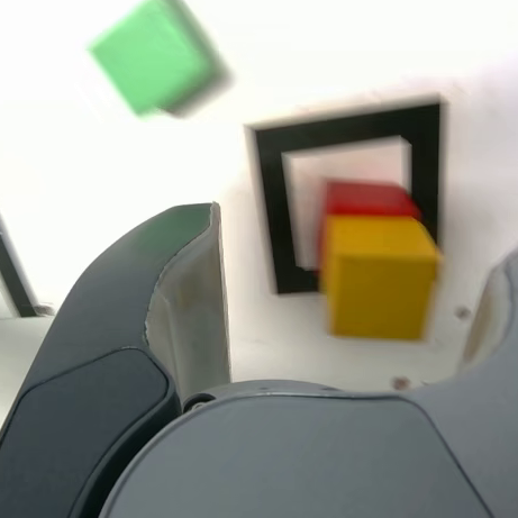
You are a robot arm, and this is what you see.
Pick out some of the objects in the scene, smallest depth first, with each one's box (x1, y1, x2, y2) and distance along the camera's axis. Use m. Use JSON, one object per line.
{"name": "yellow cube", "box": [322, 216, 440, 340], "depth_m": 0.180}
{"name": "red cube", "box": [318, 181, 421, 266], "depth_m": 0.222}

